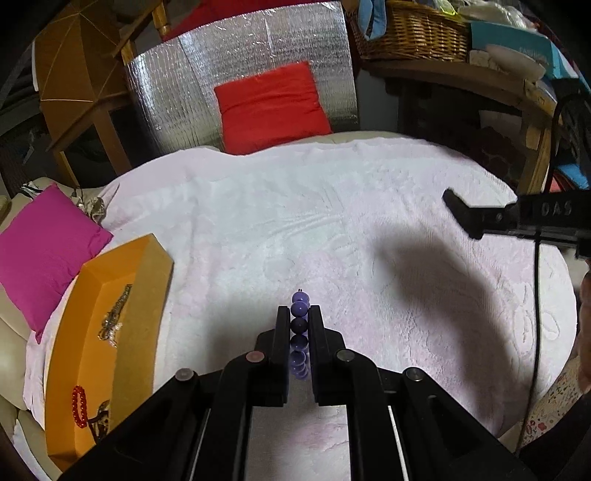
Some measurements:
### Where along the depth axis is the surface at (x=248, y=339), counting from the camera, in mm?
214 millimeters.

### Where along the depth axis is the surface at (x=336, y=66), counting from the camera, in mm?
725 millimeters.

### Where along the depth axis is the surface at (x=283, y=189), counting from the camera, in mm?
407 millimeters.

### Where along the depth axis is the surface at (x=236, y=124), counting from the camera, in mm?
736 millimeters.

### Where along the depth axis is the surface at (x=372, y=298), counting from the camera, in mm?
219 millimeters.

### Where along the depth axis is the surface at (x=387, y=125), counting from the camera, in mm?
950 millimeters.

